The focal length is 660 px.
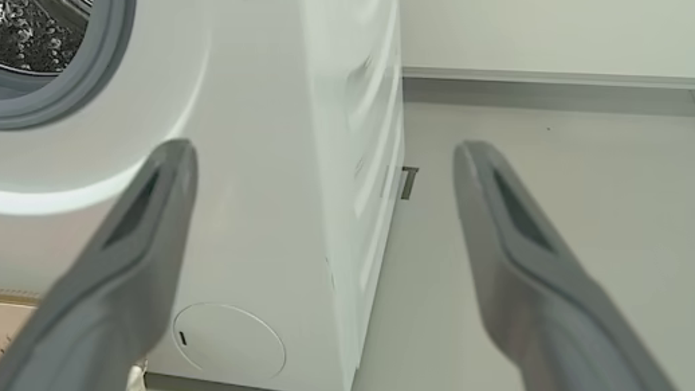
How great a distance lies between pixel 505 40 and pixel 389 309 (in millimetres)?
500

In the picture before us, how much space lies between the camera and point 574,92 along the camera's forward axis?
1.186m

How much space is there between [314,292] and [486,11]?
0.638 m

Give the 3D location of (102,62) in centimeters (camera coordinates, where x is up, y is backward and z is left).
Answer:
(10.2, -48.1, 18.8)

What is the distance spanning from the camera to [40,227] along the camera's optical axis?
570 millimetres

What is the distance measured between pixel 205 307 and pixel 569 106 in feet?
2.588

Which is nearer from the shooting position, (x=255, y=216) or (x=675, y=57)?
(x=255, y=216)

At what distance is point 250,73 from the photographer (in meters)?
0.448

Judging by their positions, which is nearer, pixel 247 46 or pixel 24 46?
pixel 247 46

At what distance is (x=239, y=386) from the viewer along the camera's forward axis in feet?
2.262

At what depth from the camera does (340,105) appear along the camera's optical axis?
529mm

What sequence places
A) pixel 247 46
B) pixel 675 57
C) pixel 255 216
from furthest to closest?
pixel 675 57 > pixel 255 216 > pixel 247 46

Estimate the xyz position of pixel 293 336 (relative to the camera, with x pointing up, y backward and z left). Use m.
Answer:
(-0.124, -0.597, 0.052)

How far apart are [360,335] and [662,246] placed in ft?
1.355

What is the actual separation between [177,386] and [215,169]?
297mm

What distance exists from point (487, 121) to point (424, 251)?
0.362 metres

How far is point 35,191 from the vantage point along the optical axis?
569mm

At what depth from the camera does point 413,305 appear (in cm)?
77.9

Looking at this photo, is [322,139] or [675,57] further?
[675,57]

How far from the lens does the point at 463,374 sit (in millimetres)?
695

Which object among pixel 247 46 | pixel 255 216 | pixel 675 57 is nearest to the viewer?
pixel 247 46

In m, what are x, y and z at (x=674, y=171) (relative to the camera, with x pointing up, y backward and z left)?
(0.037, -0.969, -0.458)

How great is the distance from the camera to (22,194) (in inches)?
22.57
